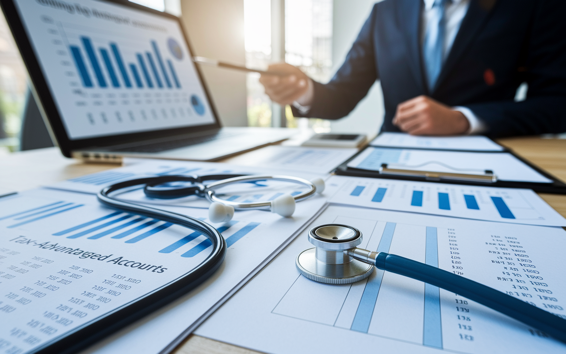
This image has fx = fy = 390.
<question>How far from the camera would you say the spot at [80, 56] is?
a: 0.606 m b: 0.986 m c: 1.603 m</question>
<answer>a</answer>
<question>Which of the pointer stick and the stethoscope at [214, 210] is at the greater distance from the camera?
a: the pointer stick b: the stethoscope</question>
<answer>a</answer>
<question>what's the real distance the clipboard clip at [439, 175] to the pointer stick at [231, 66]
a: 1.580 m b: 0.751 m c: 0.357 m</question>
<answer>c</answer>
